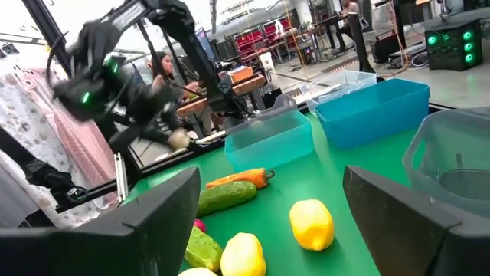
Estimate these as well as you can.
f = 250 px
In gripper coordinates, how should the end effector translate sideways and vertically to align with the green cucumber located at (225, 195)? left by 2 inches, down by 8 inches
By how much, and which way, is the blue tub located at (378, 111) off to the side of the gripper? right by 10 inches
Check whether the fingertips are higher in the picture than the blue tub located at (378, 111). no
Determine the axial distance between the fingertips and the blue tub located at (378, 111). about 15 inches
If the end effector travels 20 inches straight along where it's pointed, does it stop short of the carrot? no
